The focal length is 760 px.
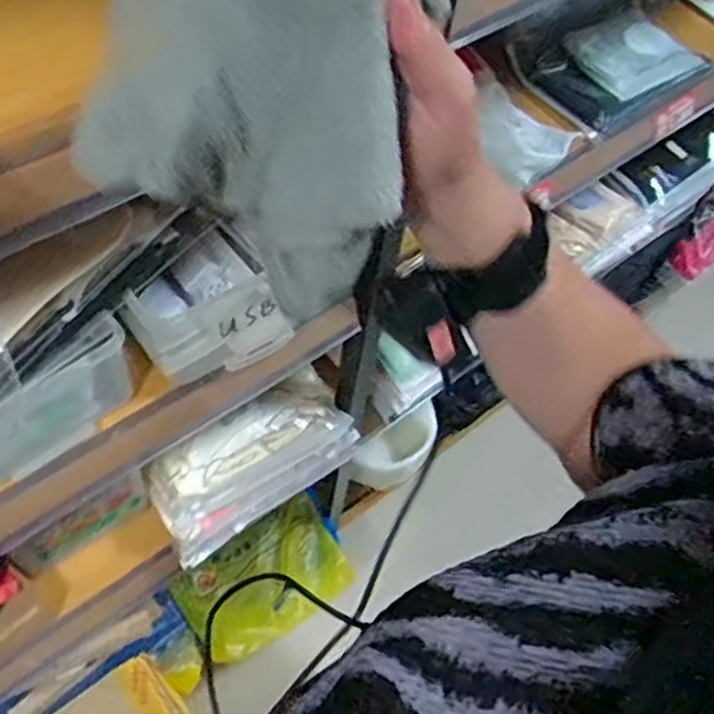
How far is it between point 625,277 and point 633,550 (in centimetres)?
142.4

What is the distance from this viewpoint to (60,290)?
570 millimetres

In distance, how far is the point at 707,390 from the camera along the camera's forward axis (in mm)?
350

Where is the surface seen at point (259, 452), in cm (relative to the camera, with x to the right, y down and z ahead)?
(-12.3, 12.0, 95.7)

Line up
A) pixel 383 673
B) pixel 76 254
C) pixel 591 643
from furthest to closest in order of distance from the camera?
pixel 76 254 > pixel 383 673 > pixel 591 643

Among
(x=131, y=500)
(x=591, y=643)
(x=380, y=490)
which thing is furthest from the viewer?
(x=380, y=490)

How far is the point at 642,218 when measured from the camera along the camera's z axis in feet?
4.187

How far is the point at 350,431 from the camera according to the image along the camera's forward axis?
101.5 cm

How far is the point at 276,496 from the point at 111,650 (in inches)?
15.63

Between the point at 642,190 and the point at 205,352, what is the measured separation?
0.886 meters

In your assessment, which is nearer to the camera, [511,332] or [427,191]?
[427,191]

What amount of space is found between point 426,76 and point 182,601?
3.732 feet

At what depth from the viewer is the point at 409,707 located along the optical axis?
288 millimetres

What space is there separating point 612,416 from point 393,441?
0.952m

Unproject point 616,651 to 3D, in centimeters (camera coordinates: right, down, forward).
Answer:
(8.8, 10.0, 25.7)

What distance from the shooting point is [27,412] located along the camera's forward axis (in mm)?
611

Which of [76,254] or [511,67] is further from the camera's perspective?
[511,67]

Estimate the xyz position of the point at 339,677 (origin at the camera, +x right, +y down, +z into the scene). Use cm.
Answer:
(-0.8, 14.0, 33.1)

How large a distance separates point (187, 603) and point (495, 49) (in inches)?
38.50

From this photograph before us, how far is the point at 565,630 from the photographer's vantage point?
27.4 cm

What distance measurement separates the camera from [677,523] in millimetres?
276

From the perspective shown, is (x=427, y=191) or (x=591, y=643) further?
(x=427, y=191)

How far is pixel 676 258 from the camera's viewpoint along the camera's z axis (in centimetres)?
165.7
